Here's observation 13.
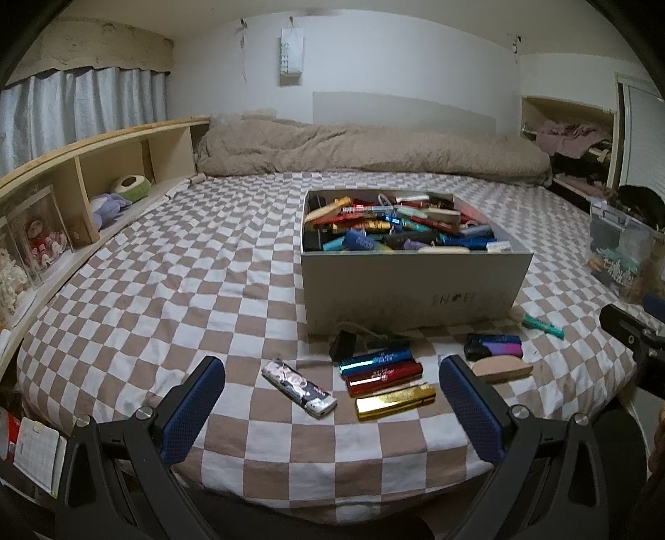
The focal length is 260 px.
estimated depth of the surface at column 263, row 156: 99 centimetres.
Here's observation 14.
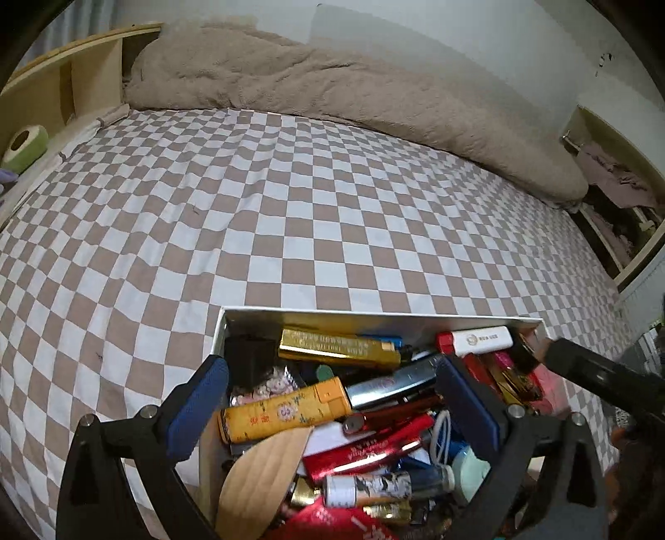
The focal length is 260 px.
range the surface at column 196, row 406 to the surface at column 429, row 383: 14 centimetres.
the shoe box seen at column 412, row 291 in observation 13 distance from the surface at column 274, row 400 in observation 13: 19 centimetres.
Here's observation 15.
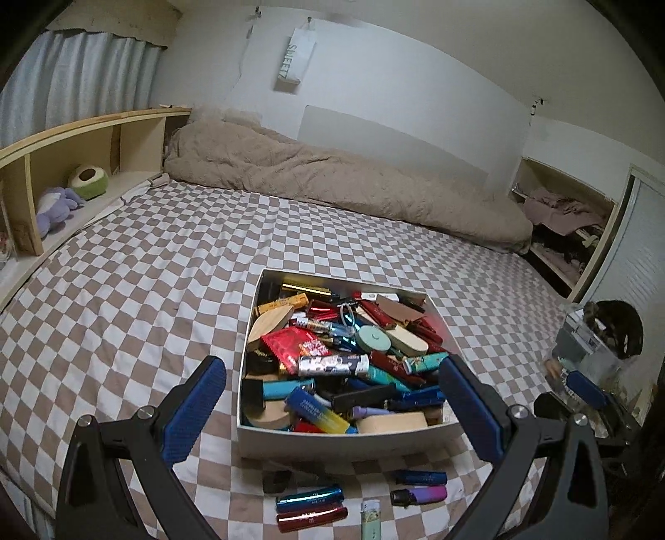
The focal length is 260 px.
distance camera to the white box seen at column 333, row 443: 22 centimetres.
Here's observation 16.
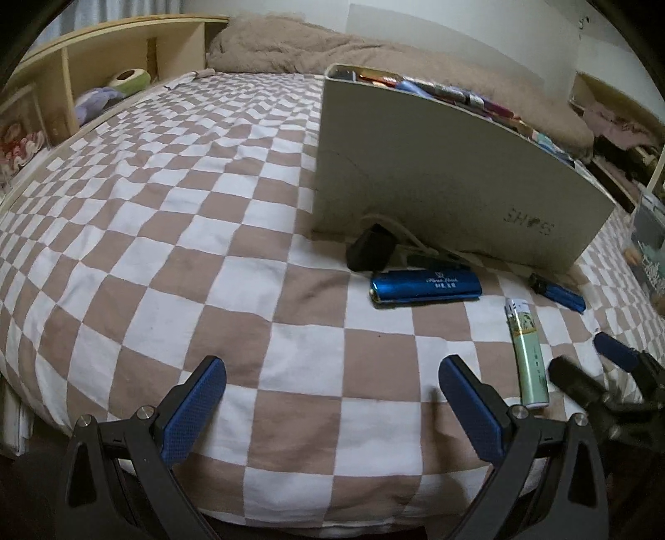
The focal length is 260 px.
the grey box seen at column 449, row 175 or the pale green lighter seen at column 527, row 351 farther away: The grey box.
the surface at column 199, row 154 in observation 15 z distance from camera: 83 centimetres.
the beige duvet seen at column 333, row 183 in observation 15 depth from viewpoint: 101 centimetres.
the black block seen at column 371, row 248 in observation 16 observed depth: 15 centimetres.
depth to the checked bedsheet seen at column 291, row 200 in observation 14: 37 centimetres.
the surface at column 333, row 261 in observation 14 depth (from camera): 32 centimetres.
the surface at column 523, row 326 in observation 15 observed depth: 65 centimetres.
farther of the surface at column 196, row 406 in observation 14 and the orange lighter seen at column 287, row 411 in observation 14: The orange lighter seen at column 287, row 411 in observation 14.
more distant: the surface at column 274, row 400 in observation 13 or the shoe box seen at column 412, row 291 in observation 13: The shoe box seen at column 412, row 291 in observation 13.
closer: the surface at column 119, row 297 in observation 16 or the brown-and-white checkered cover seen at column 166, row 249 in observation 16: The surface at column 119, row 297 in observation 16.
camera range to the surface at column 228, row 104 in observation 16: 40 centimetres.
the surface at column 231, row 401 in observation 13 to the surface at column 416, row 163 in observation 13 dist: 115 centimetres.
